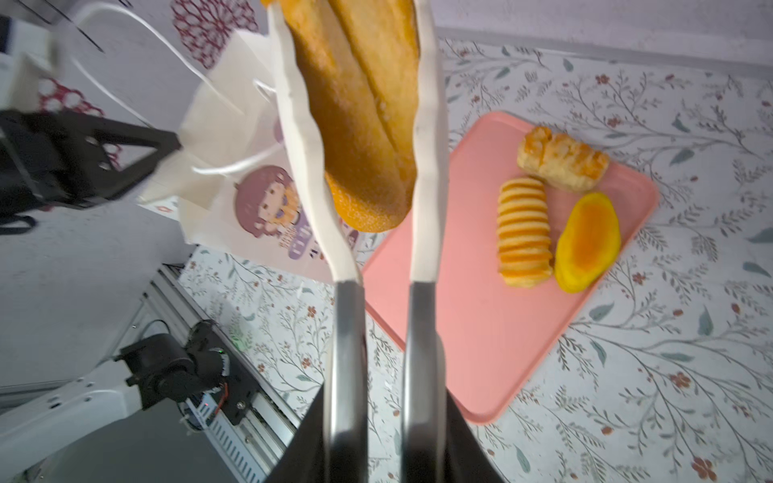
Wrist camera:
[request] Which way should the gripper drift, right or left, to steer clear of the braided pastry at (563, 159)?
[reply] Left.
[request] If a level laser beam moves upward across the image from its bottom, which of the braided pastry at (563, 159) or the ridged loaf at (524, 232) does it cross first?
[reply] The ridged loaf.
